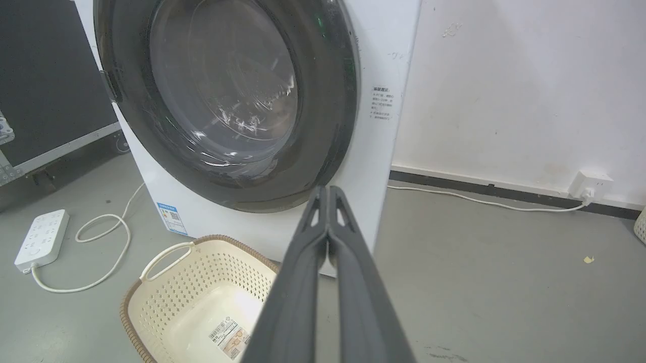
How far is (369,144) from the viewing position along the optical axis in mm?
396

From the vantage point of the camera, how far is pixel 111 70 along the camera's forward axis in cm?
43.8

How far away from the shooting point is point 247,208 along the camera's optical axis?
498 millimetres

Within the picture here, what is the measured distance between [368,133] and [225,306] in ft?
1.702

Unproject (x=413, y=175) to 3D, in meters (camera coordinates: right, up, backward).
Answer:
(0.371, 0.019, -0.991)

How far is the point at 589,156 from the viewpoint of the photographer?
0.781m

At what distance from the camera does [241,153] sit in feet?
1.716

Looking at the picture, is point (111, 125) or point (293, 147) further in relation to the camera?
point (111, 125)

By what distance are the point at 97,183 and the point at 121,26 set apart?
920 millimetres

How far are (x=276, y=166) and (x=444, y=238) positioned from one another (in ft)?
2.040

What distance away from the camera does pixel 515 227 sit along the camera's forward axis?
81.0 cm

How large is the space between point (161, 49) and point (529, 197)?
1202 mm

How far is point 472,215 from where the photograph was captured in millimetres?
866

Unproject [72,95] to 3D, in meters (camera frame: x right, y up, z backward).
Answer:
(-0.991, 0.340, -0.935)

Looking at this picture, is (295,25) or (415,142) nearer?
(295,25)

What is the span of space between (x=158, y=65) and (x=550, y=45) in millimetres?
991

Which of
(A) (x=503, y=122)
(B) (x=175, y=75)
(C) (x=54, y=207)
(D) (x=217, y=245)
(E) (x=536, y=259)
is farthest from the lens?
(C) (x=54, y=207)

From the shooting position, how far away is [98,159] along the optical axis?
1200 mm

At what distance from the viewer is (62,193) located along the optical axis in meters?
0.963

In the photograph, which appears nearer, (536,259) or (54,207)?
(536,259)

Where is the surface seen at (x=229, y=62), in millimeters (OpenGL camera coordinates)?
(-163, 209, -435)

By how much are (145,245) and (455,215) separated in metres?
1.018

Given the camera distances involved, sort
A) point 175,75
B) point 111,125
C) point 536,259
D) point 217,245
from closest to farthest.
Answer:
point 175,75 → point 217,245 → point 536,259 → point 111,125
